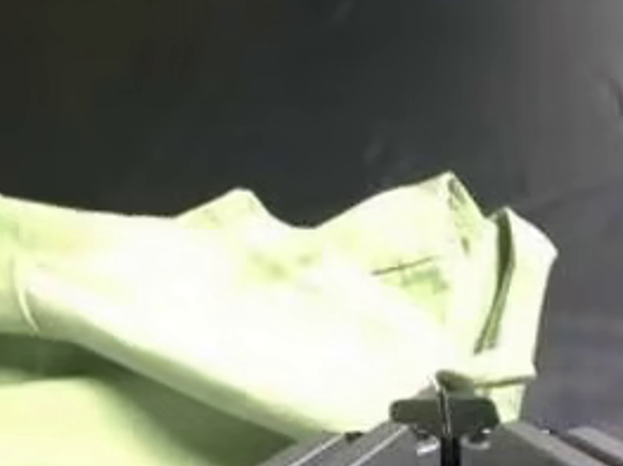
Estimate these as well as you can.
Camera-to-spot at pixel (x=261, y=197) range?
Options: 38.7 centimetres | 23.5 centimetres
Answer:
38.7 centimetres
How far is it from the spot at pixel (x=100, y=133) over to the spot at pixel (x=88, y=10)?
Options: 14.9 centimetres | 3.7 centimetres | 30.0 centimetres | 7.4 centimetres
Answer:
14.9 centimetres
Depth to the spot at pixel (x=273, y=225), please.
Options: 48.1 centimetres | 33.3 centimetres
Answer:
33.3 centimetres
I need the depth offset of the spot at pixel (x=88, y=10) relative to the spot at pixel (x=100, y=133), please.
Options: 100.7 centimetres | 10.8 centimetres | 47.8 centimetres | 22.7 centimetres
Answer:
10.8 centimetres
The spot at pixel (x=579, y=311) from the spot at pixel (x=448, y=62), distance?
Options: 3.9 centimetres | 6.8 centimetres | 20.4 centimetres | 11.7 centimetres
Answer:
20.4 centimetres
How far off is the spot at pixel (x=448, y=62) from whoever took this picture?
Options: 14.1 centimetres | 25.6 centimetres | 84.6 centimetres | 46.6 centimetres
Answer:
46.6 centimetres
